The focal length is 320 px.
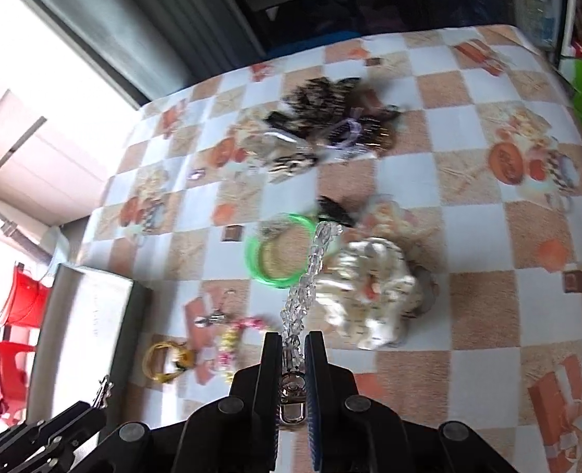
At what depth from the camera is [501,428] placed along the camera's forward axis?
180 millimetres

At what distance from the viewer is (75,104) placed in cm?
59.8

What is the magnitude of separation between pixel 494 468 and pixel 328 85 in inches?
15.74

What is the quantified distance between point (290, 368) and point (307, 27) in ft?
3.17

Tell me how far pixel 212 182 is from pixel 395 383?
0.32 m

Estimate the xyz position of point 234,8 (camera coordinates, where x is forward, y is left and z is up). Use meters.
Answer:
(0.687, 0.148, 0.611)

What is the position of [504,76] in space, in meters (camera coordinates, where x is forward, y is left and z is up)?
(0.305, -0.268, 0.210)

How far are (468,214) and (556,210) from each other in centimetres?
9.3

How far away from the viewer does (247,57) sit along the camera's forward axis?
760 millimetres

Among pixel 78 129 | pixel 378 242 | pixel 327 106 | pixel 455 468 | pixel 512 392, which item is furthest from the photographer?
pixel 78 129

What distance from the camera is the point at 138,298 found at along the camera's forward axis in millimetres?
354

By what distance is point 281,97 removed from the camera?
1.432 ft

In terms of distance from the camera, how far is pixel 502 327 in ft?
0.70

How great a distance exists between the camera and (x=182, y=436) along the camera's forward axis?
0.191ft

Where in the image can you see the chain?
(306,281)

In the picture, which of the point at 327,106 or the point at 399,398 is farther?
the point at 327,106

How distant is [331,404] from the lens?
74mm

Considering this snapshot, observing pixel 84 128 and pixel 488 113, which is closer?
pixel 488 113
